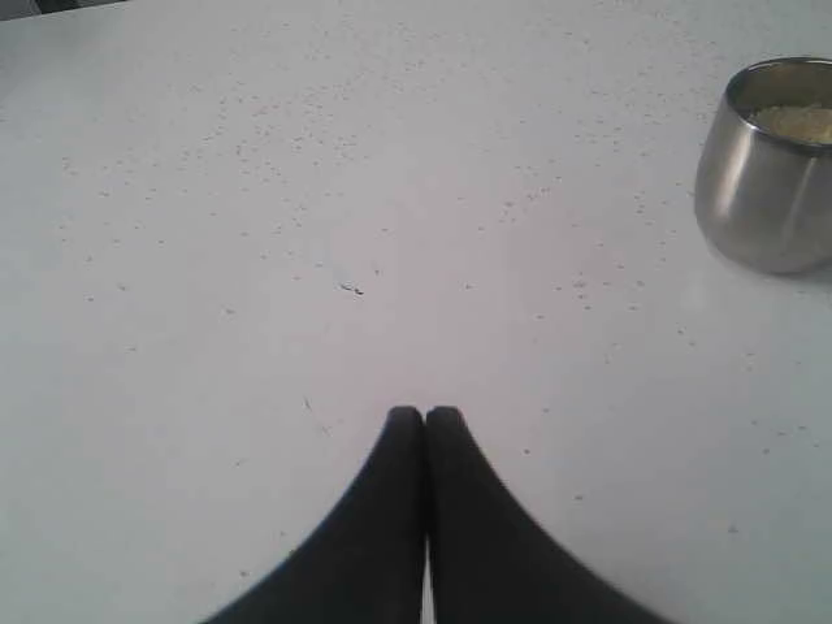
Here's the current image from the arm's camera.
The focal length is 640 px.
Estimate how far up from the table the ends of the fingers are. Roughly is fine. 5 inches
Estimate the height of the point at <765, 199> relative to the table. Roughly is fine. 2 inches
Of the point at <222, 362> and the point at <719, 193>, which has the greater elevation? the point at <719, 193>
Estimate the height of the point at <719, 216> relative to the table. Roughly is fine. 1 inch
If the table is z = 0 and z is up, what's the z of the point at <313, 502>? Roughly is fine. 0 inches
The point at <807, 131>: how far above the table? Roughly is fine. 2 inches
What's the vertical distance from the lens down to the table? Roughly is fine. 9 inches
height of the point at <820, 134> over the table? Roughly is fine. 2 inches
